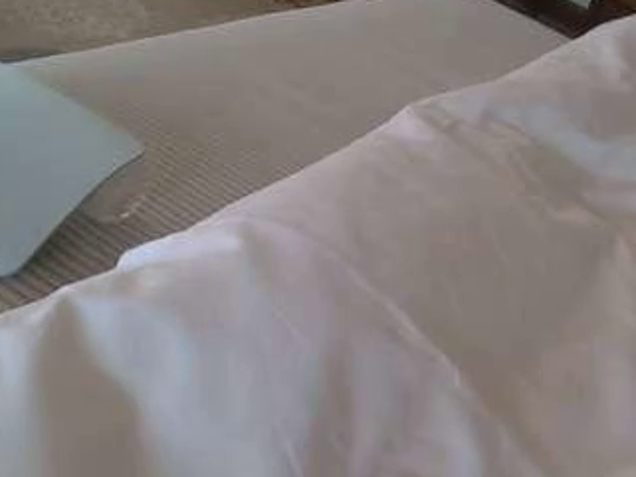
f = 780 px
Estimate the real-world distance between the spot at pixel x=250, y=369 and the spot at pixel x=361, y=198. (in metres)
It comes to 0.126 m.
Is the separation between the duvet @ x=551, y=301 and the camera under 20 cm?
no
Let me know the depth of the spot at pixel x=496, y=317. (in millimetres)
Its depth is about 356 mm.
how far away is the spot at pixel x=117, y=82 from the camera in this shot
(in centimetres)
85.9 cm, roughly.
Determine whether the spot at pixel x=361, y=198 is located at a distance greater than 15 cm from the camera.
yes
